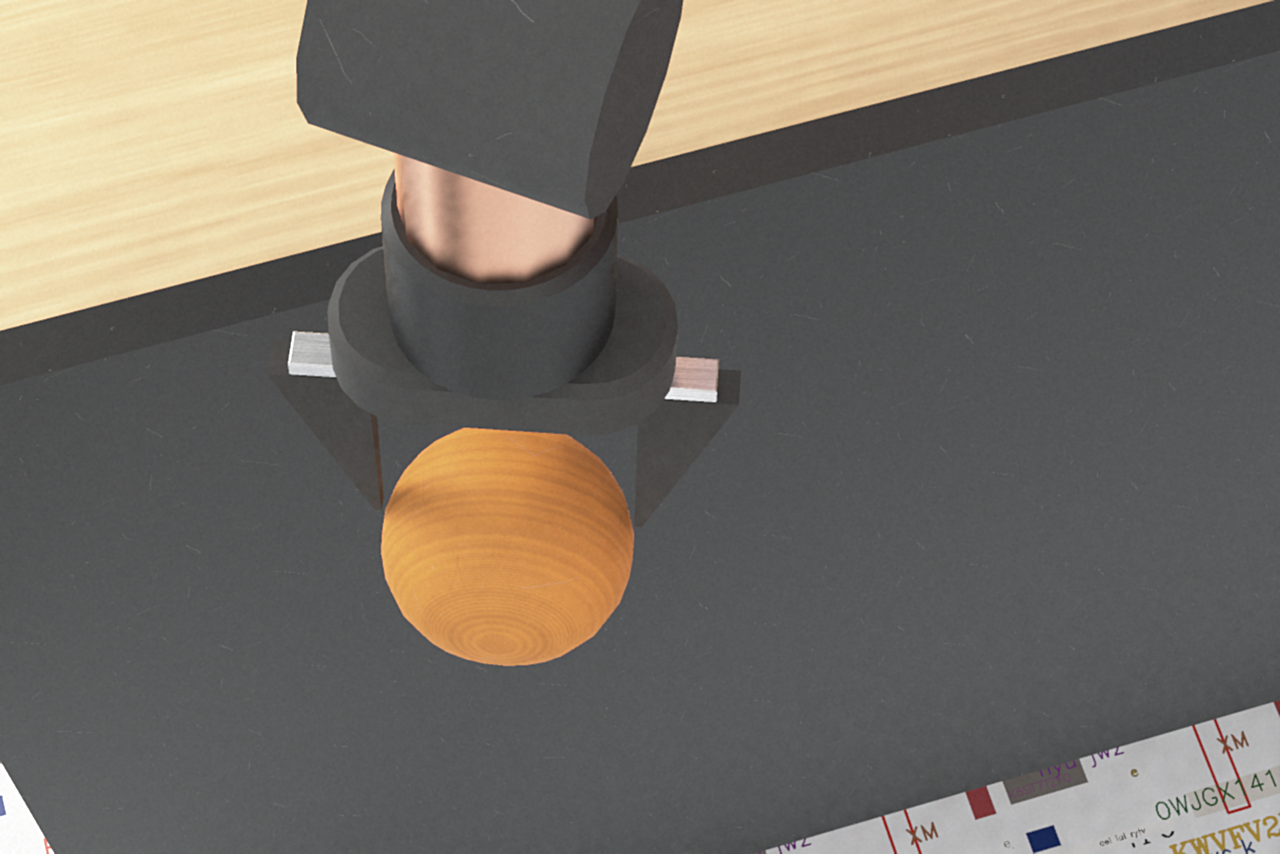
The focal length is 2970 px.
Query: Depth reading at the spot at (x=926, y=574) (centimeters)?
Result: 139.8 cm
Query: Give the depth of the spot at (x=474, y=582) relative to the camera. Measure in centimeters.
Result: 92.7 cm
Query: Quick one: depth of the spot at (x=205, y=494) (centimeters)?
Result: 109.3 cm
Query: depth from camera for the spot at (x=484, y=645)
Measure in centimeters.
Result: 94.4 cm
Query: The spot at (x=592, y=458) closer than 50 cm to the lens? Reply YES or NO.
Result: NO
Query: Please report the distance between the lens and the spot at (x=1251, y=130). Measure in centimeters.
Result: 108.2 cm
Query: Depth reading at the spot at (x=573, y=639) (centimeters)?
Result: 95.0 cm
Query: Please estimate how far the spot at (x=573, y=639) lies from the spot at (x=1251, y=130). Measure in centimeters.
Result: 32.9 cm
